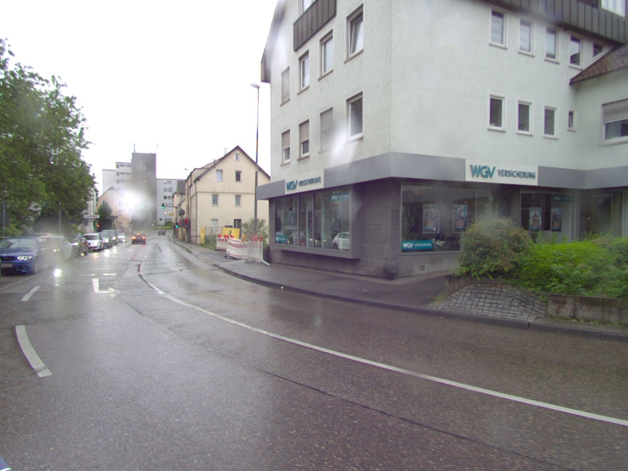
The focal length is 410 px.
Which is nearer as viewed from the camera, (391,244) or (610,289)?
(610,289)

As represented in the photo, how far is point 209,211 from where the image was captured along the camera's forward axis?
47.8 metres

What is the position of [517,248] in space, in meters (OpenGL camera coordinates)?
(4.22, -0.27, -8.72)

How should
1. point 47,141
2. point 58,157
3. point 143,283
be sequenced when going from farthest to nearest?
point 58,157 > point 47,141 > point 143,283

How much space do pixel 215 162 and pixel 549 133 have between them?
1868 inches

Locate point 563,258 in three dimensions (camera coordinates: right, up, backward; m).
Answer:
(4.70, -0.42, -7.98)

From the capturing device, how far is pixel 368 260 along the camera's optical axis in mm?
13108

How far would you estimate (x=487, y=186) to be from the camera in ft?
45.9

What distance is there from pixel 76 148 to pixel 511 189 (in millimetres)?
36201

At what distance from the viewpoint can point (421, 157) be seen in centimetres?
1155

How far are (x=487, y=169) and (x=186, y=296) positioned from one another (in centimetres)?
953

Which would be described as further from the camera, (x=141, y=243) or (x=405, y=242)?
(x=141, y=243)

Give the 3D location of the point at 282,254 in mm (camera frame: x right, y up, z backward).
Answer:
(-1498, -856, -19185)

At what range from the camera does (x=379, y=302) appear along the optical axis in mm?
9359

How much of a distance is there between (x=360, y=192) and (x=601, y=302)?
7.45m

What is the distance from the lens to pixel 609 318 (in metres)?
7.05

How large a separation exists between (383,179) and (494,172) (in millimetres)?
3693

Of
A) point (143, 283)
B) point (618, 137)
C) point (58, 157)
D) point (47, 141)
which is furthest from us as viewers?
point (58, 157)

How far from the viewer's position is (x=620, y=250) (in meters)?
8.25

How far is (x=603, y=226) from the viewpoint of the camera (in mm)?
17491

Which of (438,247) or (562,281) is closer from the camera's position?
(562,281)

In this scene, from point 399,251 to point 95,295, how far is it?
8.53 meters

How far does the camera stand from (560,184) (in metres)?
14.4
